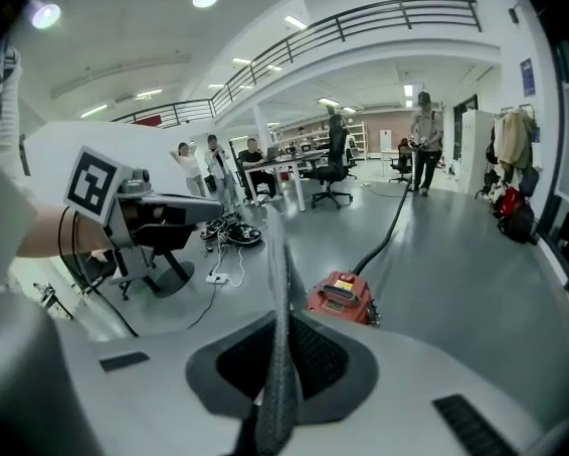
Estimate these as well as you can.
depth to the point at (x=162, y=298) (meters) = 1.24
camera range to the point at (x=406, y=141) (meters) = 2.67
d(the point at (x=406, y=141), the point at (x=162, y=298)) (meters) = 5.13
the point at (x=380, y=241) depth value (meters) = 1.32
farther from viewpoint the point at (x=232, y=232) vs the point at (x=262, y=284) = point at (x=232, y=232)
